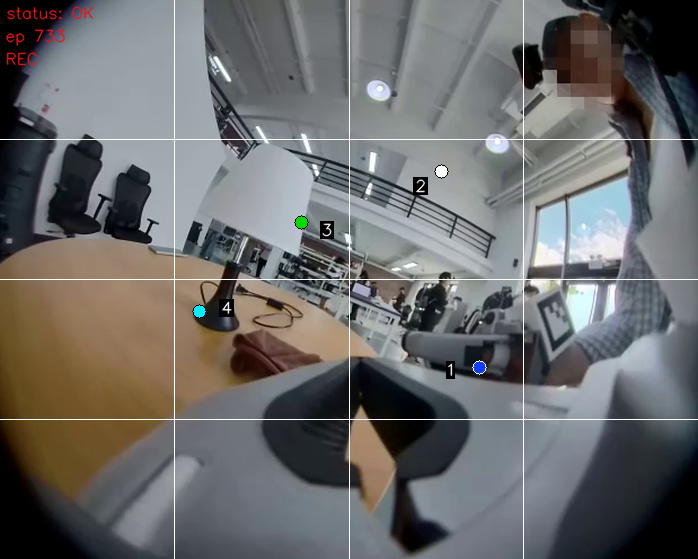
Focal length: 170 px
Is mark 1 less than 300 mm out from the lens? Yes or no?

yes

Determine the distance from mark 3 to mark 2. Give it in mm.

4661

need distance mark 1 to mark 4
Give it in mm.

442

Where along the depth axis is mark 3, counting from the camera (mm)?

297

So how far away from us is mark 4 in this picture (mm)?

272

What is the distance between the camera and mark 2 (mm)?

3421

